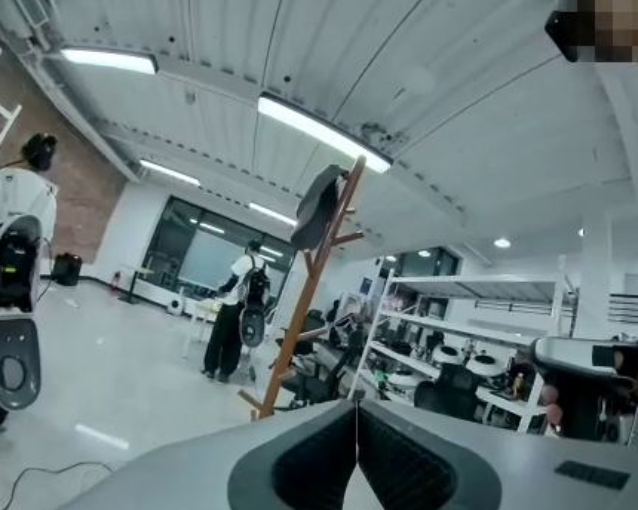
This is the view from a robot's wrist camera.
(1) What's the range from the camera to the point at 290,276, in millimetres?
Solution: 5333 millimetres.
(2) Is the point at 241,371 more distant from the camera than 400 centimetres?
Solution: No.
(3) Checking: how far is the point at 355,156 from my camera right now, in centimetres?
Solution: 186.9 centimetres.
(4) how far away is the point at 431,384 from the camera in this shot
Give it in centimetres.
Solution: 103.3 centimetres.
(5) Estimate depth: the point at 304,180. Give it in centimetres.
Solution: 327.6 centimetres.
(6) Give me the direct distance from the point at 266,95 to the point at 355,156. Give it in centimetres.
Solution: 84.5 centimetres.
